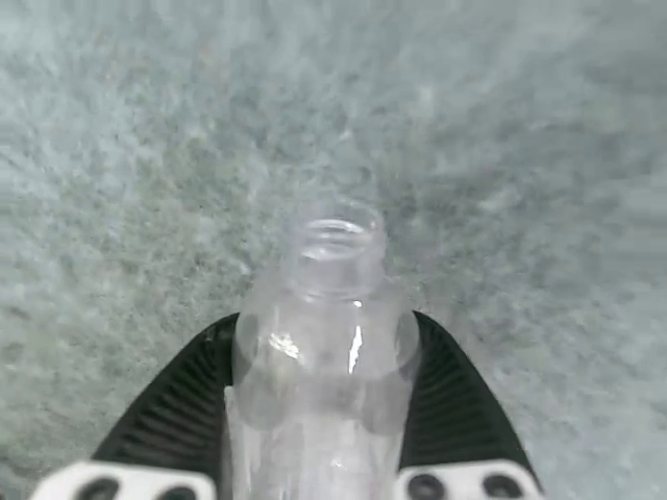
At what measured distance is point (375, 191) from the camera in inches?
5.10

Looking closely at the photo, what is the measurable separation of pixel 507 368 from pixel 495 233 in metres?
0.050

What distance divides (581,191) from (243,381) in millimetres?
103

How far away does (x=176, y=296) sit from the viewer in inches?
5.77

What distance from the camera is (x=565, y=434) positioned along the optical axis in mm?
169

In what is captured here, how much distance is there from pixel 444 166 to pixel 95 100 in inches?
3.64

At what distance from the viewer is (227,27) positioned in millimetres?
113

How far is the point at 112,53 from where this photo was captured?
11.6 cm

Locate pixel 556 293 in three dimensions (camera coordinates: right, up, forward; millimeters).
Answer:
(65, -13, 143)

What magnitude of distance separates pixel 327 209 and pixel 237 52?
0.045 m

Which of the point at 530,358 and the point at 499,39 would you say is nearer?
the point at 499,39

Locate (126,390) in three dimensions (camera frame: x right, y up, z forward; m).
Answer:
(-0.075, -0.049, 0.165)

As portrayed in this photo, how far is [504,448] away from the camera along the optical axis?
0.086 metres

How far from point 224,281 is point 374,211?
2.01 inches

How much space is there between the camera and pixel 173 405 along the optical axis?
9.5 cm

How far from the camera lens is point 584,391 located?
0.160 metres

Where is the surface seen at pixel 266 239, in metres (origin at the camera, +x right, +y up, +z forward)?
(-0.022, 0.003, 0.136)

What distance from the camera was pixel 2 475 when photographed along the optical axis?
0.187 meters

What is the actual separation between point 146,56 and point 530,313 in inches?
5.12
